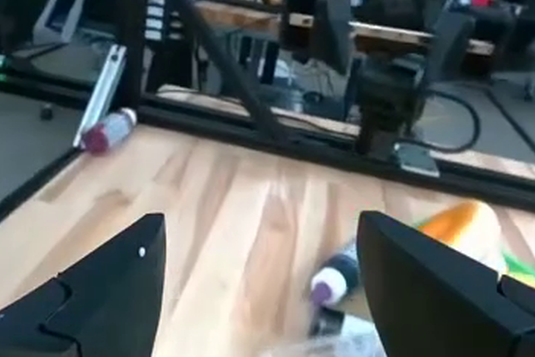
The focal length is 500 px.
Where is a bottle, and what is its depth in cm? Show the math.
Pixel: (336, 279)
Endpoints: (325, 261), (350, 290)
Span in pixels = sqrt((350 - 325)**2 + (290 - 261)**2) = 38 px
True span ~ 3.2 cm
Distance = focal length * true span / span in pixels = 500 * 3.2 / 38 = 42.1 cm
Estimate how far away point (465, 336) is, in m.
0.067
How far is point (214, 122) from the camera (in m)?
0.720
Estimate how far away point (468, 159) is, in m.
0.740
